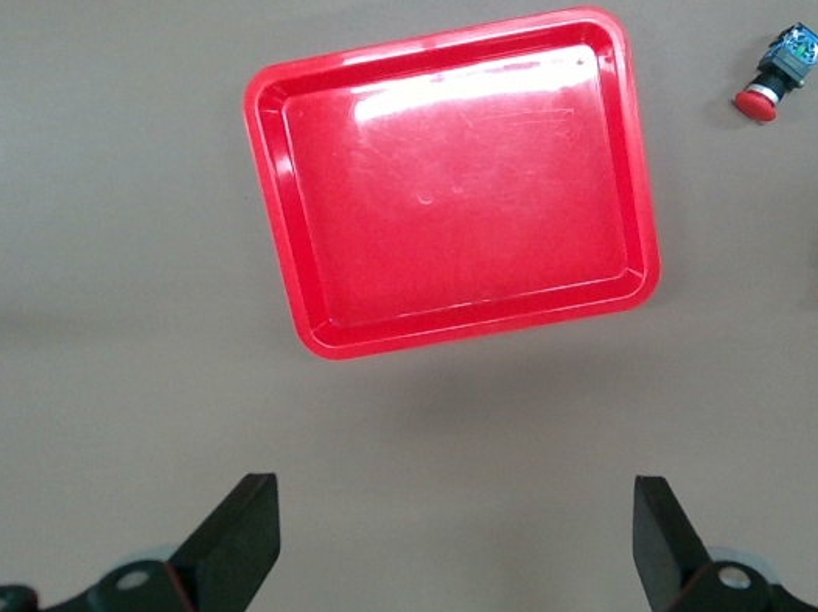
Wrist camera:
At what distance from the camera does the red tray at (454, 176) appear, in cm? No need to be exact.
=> 54
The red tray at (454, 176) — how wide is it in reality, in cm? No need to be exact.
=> 33
